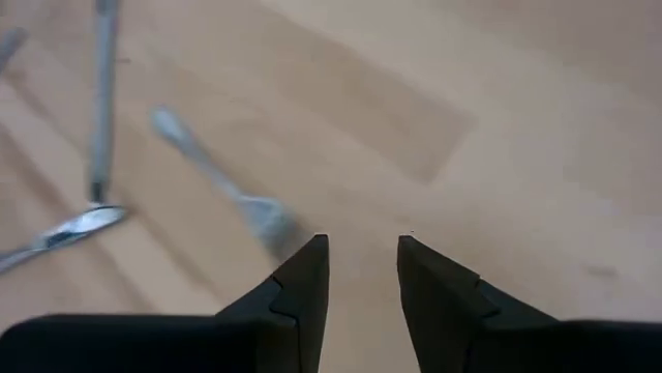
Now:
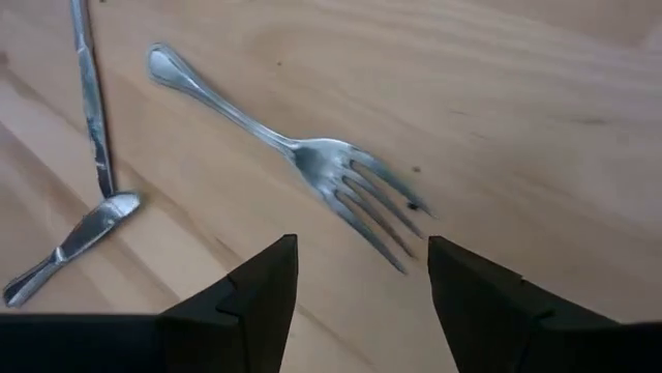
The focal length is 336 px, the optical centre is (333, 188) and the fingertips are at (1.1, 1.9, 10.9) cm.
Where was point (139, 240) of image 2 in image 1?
[115, 245]
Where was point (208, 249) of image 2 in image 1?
[176, 262]
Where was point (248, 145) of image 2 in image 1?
[217, 191]
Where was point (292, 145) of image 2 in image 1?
[246, 198]
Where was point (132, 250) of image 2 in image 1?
[109, 251]
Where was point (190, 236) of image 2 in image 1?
[162, 249]
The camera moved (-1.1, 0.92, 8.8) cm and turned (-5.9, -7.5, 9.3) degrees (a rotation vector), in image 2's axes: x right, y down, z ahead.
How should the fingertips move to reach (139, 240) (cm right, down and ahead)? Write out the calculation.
In image 1: (115, 245)
Lens distortion: small
Corrected for the turn = (115, 245) rotated by (5.9, 7.5, -9.3) degrees = (184, 235)
Shift in x = 184 - 139 = 45 px
Pixels from centre = 184 - 333 = -149 px
Depth = (focal length * move right - pixels from centre * move ahead) / shift = (336 * (-1.1) - (-149) * 8.8) / 45 = (-369.6 - (-1311.2)) / 45 = 941.6 / 45 = 20.9 cm
Right of the camera = (x - centre x) * depth / focal length = (139 - 333) * 20.9 / 336 = -12.1 cm
Down from the camera = (y - centre y) * depth / focal length = (240 - 188) * 20.9 / 336 = 3.2 cm
Offset = (right, down, depth) - fingertips = (-12.1, 3.2, 20.9) - (1.1, 1.9, 10.9) = (-13.2, 1.3, 10.0) cm
Between the fingers? no
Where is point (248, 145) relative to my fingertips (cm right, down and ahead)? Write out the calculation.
In image 1: (217, 191)
Lens distortion: small
Corrected for the turn = (217, 191) rotated by (5.9, 7.5, -9.3) degrees = (263, 172)
Shift in y = 172 - 145 = 27 px
Pixels from centre = 172 - 188 = -16 px
Depth = (focal length * move down - pixels from centre * move ahead) / shift = (336 * 0.92 - (-16) * 8.8) / 27 = (309.12 - (-140.8)) / 27 = 449.92 / 27 = 16.7 cm
Right of the camera = (x - centre x) * depth / focal length = (248 - 333) * 16.7 / 336 = -4.2 cm
Down from the camera = (y - centre y) * depth / focal length = (145 - 188) * 16.7 / 336 = -2.1 cm
Offset = (right, down, depth) - fingertips = (-4.2, -2.1, 16.7) - (1.1, 1.9, 10.9) = (-5.3, -4.0, 5.8) cm
Between the fingers? no
